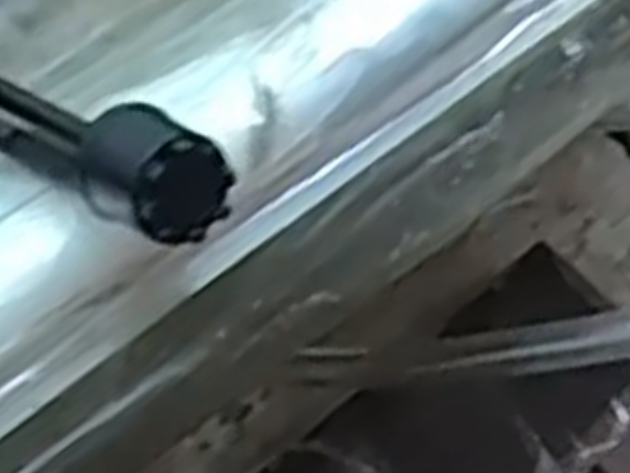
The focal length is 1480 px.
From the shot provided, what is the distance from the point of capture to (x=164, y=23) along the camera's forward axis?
235mm

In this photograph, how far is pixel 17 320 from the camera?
187 mm

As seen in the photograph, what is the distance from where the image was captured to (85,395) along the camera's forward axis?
7.58 inches

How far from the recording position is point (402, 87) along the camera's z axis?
0.219m

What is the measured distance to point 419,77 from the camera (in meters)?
0.221

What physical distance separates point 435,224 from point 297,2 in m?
0.039

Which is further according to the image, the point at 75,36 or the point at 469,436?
the point at 469,436

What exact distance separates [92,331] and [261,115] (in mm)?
39

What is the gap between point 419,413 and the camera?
284 millimetres

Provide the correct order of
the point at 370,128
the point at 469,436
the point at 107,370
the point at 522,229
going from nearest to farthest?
the point at 107,370
the point at 370,128
the point at 469,436
the point at 522,229

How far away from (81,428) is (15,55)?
0.246 feet

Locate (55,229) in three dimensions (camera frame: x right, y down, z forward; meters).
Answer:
(-0.033, -0.001, 0.192)

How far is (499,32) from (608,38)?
0.023 meters

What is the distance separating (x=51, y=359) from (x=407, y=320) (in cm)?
13.0

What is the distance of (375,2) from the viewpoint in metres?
0.222

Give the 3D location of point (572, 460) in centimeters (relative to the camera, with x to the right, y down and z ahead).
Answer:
(4.9, 4.2, 28.1)

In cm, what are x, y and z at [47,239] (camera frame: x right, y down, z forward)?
(-3.4, 0.0, 19.1)

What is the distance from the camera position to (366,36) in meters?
0.219

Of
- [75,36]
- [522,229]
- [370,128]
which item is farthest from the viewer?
[522,229]

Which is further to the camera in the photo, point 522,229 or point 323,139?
point 522,229

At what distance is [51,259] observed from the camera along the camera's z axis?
0.190 meters

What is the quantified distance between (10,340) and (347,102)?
0.198 ft

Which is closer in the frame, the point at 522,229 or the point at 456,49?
the point at 456,49
